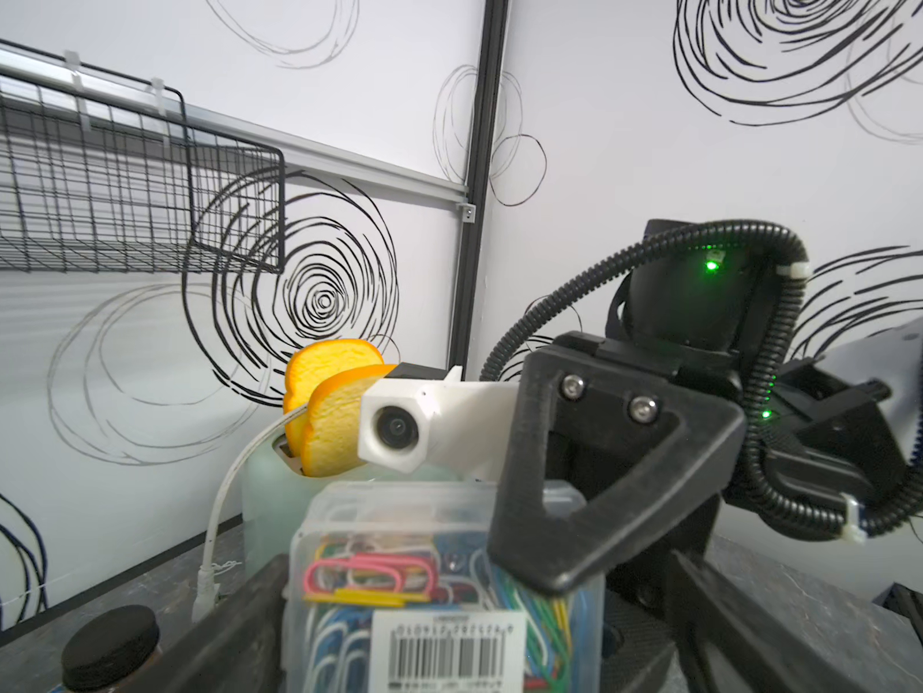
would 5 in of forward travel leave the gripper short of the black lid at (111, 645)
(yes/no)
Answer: no
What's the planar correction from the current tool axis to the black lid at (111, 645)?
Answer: It's 222 mm to the left and 164 mm down in the gripper's frame.
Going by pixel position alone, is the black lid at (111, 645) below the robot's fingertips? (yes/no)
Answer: Yes.
